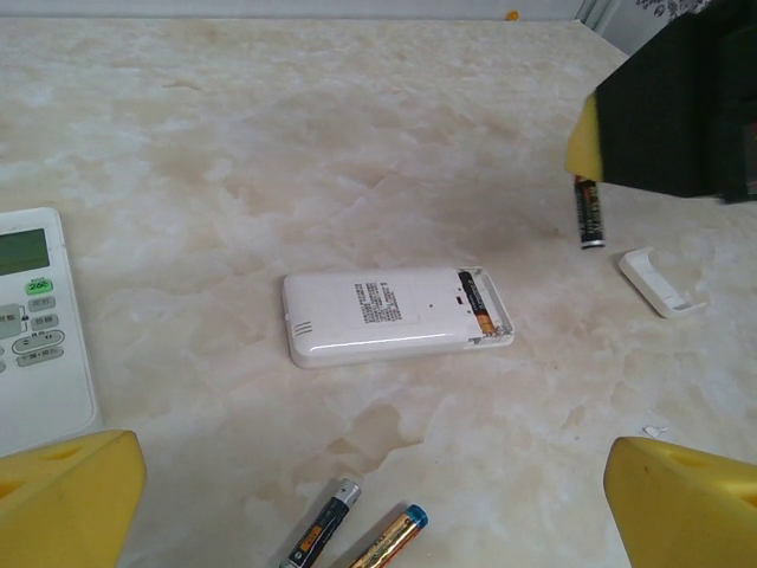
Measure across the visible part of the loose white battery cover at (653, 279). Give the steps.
Real size ~ 5.7 cm
Edges: (627, 252), (686, 313)
Size in the image = sqrt((686 - 627)**2 + (313 - 252)**2) = 85 px
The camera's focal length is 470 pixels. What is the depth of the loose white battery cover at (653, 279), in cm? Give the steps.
Distance from the camera = focal length * real size / size in the image = 470 * 5.7 / 85 = 31.5 cm
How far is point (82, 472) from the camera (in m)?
0.076
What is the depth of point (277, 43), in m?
0.440
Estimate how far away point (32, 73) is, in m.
0.334
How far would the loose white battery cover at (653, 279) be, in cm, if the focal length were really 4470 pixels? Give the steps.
Distance from the camera = focal length * real size / size in the image = 4470 * 5.7 / 85 = 299.8 cm
